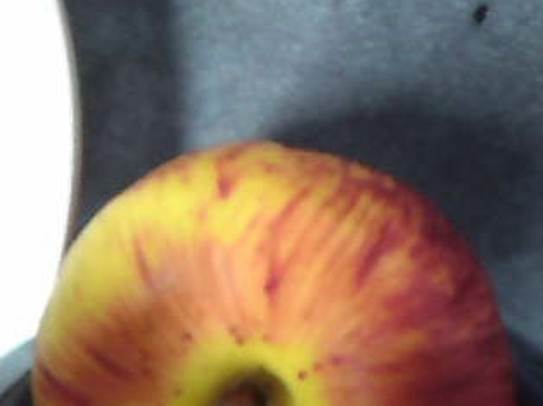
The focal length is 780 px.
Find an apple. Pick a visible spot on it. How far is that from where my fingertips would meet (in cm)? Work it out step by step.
Where the fingertips would meet: pixel (275, 339), depth: about 13.4 cm
Apple: pixel (272, 346), depth: about 9.9 cm
Ahead = object depth - fingertip depth = 9.9 - 13.4 = -3.5 cm
Right of the fingertips: about 0.0 cm
Down from the fingertips: about -0.6 cm
Total distance = sqrt(ahead^2 + right^2 + down^2) = sqrt((-3.5)^2 + 0.0^2 + (-0.6)^2) = 3.6 cm
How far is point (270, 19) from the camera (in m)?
0.160
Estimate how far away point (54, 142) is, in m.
0.145
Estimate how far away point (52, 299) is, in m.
0.110
